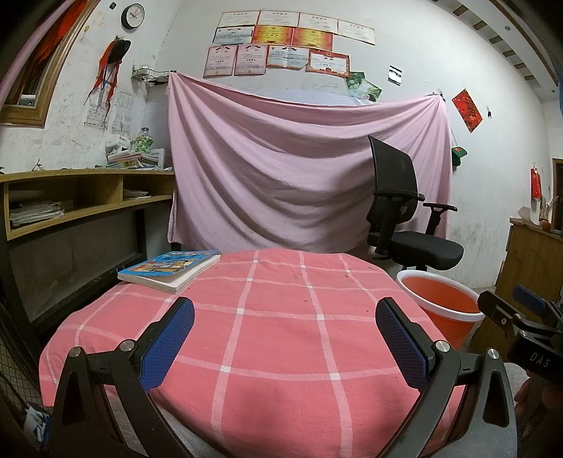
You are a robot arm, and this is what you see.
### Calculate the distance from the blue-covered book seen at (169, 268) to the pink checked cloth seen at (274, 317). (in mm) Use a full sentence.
In the real scene, the blue-covered book seen at (169, 268) and the pink checked cloth seen at (274, 317) are separated by 207 mm, point to point.

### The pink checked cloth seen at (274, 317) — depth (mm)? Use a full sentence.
Seen from the camera, the pink checked cloth seen at (274, 317) lies at a depth of 268 mm.

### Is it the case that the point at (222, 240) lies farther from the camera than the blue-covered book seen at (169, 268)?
Yep

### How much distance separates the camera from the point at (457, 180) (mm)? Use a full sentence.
The distance between the lens and the point at (457, 180) is 1198 mm.

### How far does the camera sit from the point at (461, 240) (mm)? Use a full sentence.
Looking through the camera, the point at (461, 240) is about 1311 mm away.

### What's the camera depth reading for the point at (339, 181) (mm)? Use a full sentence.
The point at (339, 181) lies at roughly 1152 mm from the camera.

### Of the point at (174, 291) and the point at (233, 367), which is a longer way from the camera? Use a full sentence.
As for the point at (174, 291) and the point at (233, 367), the farther away is the point at (174, 291).

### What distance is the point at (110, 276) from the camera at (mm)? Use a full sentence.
The image puts the point at (110, 276) at a depth of 897 mm.

